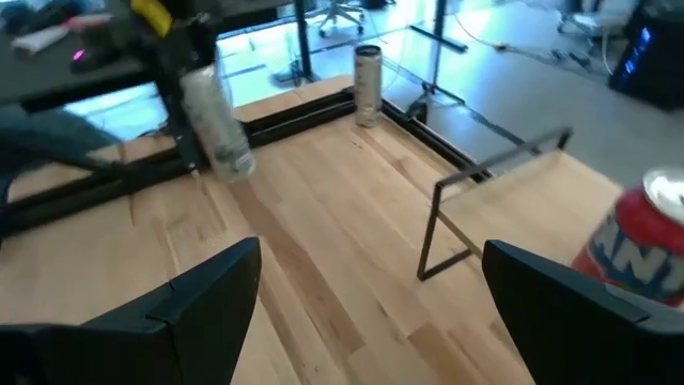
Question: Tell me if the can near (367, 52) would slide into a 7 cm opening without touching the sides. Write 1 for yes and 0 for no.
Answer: 1

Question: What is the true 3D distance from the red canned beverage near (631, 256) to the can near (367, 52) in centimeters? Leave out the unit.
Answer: 55.3

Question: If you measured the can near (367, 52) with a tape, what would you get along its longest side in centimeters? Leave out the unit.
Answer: 16.2

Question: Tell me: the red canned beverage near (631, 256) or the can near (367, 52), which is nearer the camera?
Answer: red canned beverage

